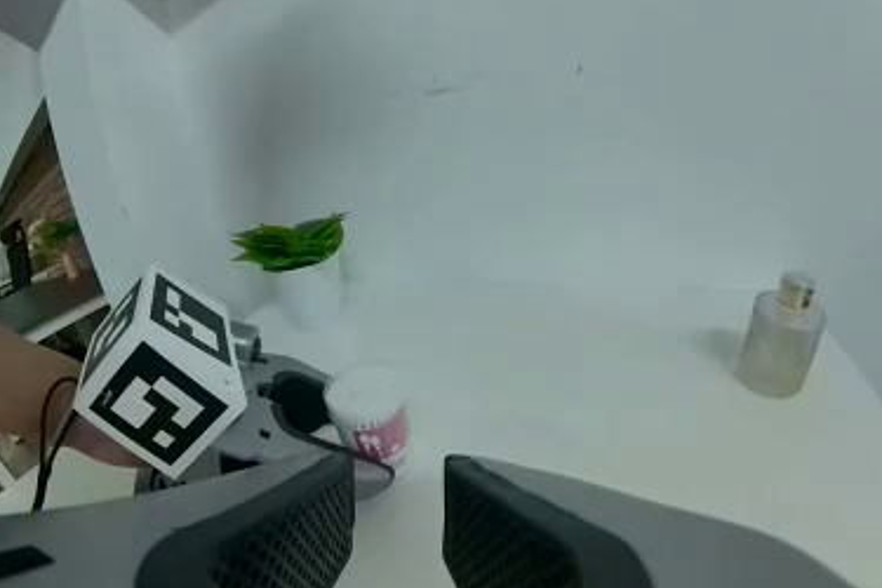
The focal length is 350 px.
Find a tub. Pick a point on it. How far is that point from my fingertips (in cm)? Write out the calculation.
Where the fingertips would meet: at (374, 456), depth ≈ 10.7 cm
Tub: at (370, 412), depth ≈ 22.1 cm
Forward = object depth − fingertip depth = 22.1 − 10.7 = 11.4 cm
Right of the fingertips ≈ -1.0 cm
Down from the fingertips ≈ 2.6 cm
Distance = √(forward² + right² + down²) = √(11.4² + (-1.0)² + 2.6²) = 11.7 cm
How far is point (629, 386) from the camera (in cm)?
28.5
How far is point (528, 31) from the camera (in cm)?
36.0
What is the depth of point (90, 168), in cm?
63.1
